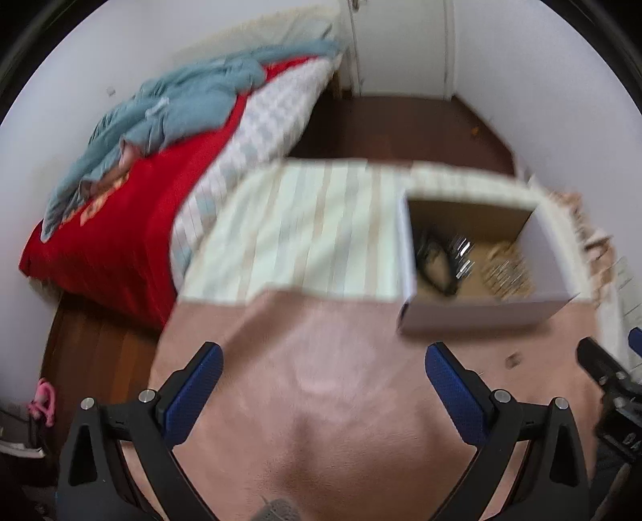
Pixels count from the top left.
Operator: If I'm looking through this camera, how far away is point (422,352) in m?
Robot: 0.211
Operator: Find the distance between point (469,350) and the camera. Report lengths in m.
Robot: 0.202
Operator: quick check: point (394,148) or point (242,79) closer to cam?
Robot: point (242,79)
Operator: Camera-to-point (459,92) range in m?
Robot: 1.472
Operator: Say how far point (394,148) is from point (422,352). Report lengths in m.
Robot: 1.265
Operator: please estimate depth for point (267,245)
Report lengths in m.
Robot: 0.303
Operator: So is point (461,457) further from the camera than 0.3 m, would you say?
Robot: No.
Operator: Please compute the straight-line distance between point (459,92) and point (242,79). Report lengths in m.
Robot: 1.952
